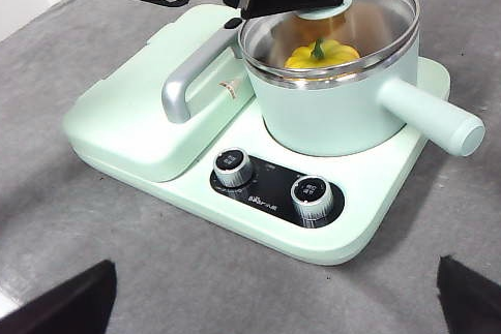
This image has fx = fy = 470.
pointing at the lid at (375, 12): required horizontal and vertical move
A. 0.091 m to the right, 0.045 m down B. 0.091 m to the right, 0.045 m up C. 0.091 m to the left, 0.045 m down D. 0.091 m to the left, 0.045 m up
B.

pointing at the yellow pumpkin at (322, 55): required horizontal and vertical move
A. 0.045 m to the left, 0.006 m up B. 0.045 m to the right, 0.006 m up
B.

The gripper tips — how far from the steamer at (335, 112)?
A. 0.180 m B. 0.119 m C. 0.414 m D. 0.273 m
D.

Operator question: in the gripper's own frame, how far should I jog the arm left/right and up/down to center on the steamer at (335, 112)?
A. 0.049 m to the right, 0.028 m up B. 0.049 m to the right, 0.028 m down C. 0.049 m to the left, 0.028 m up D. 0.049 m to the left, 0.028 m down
B.

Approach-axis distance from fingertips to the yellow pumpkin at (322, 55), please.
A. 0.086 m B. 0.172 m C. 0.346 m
C.

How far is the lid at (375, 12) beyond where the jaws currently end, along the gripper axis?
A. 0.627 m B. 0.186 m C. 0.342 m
C.

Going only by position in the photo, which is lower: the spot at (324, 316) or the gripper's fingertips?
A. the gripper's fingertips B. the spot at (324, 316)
B.

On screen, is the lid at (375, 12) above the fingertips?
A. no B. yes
B.

